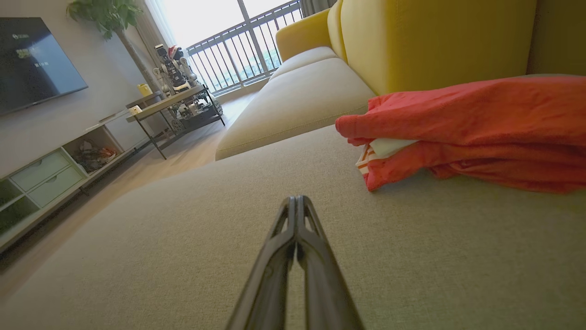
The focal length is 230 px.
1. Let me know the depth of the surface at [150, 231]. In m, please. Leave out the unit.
0.344
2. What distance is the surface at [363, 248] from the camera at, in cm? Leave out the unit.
19.9
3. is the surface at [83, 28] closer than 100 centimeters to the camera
no
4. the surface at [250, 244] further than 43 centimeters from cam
no
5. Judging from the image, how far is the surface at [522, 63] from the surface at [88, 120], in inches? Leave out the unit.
125.3
